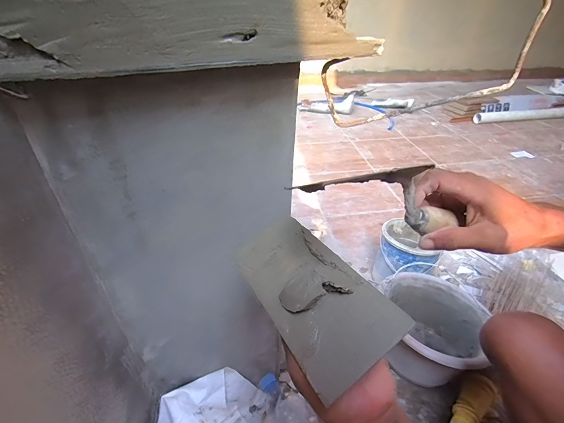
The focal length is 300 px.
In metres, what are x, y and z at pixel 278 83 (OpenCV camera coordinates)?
(-0.003, -0.132, 0.311)

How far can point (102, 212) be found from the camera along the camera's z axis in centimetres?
35.4

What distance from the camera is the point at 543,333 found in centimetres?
41.5

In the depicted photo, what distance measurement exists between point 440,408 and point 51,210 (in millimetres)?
773

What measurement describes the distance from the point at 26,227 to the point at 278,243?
23.4 centimetres

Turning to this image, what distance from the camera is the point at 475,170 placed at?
64.12 inches

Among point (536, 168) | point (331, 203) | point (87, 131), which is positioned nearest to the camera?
point (87, 131)

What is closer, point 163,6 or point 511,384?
point 163,6

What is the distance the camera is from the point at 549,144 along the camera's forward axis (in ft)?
5.85

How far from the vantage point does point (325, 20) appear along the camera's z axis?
26.2 cm

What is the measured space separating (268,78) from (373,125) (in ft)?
6.37

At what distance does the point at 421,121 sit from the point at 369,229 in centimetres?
128.1

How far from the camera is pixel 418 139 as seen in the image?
188.9 centimetres

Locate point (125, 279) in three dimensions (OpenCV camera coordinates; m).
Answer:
(-0.216, 0.094, 0.420)

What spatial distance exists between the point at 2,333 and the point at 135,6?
10.60 inches

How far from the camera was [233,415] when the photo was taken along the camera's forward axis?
0.63 meters

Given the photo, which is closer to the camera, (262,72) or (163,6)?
(163,6)

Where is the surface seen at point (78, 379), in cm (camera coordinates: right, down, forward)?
(-22.5, 18.6, 33.6)

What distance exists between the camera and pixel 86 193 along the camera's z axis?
0.34 m

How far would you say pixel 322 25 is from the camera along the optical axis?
263 mm

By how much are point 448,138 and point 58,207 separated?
2.08 metres

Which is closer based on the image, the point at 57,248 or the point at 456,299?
the point at 57,248

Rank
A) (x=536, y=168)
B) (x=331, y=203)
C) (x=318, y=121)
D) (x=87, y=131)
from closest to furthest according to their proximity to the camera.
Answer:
(x=87, y=131), (x=331, y=203), (x=536, y=168), (x=318, y=121)
